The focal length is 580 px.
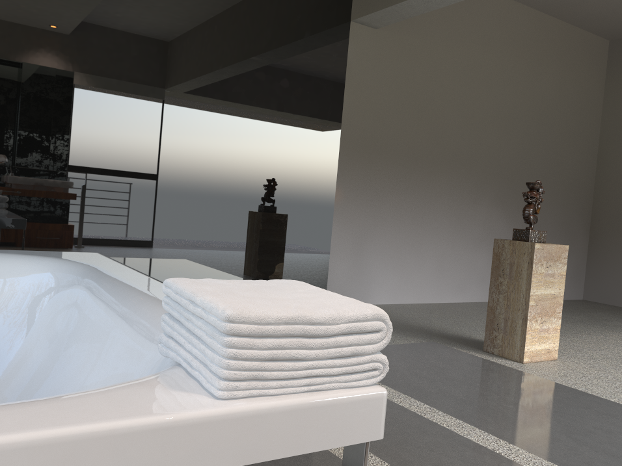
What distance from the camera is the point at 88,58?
3.56 m

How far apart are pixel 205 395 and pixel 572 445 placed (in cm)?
180

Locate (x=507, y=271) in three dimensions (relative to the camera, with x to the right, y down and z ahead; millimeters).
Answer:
(1167, 232, 3445)

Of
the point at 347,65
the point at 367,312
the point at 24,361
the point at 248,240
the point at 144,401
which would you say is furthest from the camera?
the point at 347,65

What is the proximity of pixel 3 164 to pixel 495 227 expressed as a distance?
4.41 metres

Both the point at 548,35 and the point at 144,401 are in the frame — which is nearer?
the point at 144,401

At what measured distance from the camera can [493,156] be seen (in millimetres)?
5698

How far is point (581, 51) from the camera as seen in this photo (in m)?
6.35

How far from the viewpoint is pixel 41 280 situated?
2.14m

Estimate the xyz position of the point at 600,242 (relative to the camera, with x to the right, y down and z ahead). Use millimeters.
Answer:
(3297, 103, 6605)

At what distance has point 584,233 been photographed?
666 centimetres

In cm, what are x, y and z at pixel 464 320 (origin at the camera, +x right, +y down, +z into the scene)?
(123, 70, 463)

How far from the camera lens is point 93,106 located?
3.60 meters

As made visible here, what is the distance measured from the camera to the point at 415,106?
5080mm

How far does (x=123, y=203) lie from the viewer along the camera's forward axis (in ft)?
12.3

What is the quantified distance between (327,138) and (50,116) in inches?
80.6

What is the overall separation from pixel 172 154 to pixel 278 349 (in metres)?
3.27

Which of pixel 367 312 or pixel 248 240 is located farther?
pixel 248 240

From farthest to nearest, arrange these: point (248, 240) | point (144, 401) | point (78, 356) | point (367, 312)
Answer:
point (248, 240) > point (78, 356) > point (367, 312) > point (144, 401)

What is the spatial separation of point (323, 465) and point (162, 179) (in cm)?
258

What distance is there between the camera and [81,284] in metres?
1.98

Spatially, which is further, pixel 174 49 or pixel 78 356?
pixel 174 49

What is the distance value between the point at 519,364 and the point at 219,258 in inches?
83.2
